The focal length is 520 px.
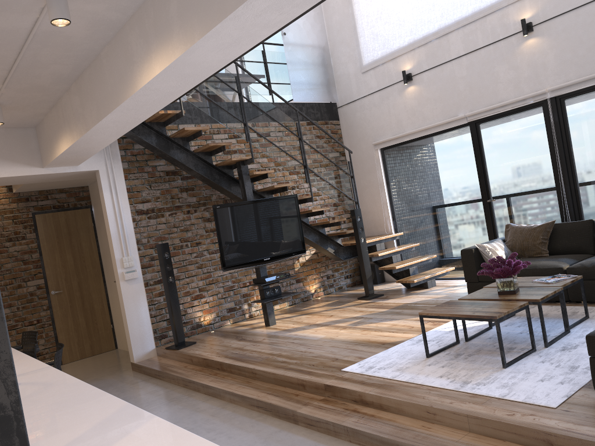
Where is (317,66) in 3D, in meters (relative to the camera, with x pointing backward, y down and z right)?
(-8.05, -2.57, 0.31)

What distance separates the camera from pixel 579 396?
2.77m

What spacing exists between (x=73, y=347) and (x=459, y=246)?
18.1ft

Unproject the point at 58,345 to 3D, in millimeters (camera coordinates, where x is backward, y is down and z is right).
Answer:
(-4072, 909, -1885)

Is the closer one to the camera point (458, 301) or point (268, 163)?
point (458, 301)

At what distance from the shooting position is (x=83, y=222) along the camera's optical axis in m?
7.41

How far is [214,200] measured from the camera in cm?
677

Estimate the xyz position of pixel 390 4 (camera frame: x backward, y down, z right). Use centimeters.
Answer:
(-721, -317, 130)

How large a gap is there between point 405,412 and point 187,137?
4108 millimetres

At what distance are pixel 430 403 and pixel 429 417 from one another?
8 centimetres

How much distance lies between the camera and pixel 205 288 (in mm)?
6574

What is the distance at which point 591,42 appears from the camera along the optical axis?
5344 mm

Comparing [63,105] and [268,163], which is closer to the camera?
[63,105]

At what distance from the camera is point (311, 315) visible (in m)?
6.38

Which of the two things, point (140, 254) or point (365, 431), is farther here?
point (140, 254)

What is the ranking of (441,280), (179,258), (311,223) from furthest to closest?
(311,223) > (441,280) > (179,258)

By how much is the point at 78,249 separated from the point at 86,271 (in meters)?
0.33

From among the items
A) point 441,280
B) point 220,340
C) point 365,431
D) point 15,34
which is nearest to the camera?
point 365,431

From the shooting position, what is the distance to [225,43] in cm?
282

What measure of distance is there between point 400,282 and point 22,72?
4.79m

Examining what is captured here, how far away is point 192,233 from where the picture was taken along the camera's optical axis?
6534 millimetres

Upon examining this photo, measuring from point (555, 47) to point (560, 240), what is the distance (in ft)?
6.95

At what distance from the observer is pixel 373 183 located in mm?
7966
